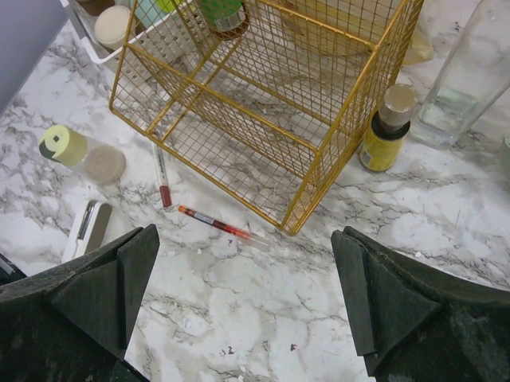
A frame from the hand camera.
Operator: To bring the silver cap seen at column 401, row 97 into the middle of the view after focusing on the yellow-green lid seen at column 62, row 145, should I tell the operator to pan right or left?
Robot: right
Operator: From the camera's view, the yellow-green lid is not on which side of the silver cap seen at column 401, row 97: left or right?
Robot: right
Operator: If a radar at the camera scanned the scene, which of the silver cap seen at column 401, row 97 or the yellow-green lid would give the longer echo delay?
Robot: the yellow-green lid
